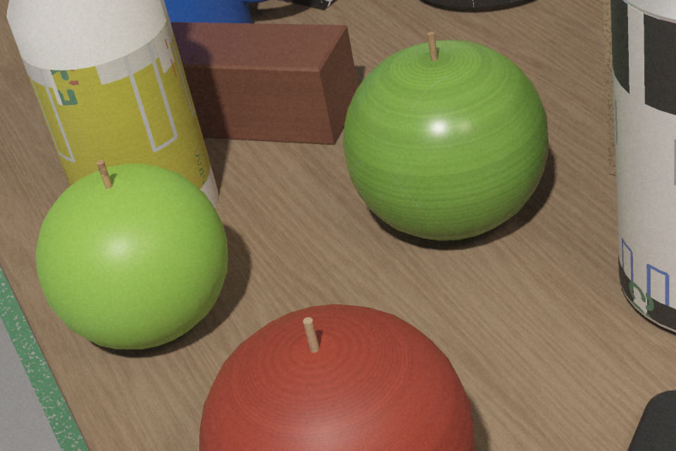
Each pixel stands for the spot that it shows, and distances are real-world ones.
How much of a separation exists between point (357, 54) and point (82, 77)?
17.6cm

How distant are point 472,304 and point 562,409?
0.058 metres

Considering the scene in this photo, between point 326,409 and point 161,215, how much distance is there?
0.122 metres

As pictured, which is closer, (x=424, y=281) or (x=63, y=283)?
(x=63, y=283)

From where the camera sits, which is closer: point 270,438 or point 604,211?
point 270,438

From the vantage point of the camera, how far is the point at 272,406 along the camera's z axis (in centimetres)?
30.4

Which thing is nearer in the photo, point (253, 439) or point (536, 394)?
point (253, 439)

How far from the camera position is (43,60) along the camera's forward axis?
42.6cm

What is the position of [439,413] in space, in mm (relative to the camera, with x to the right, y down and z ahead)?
(26, 48, 309)

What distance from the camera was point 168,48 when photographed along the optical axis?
17.45 inches

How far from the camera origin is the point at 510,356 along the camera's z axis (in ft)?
1.301

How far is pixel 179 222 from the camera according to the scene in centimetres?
39.9

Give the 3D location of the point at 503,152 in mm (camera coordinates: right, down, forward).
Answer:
(56, -25, 407)

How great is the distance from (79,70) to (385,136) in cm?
11.1

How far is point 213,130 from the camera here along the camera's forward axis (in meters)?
0.527

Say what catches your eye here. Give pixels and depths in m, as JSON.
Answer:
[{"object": "block", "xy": [268, 79], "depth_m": 0.499}]

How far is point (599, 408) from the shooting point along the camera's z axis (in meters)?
0.373

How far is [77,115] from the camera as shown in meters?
0.437
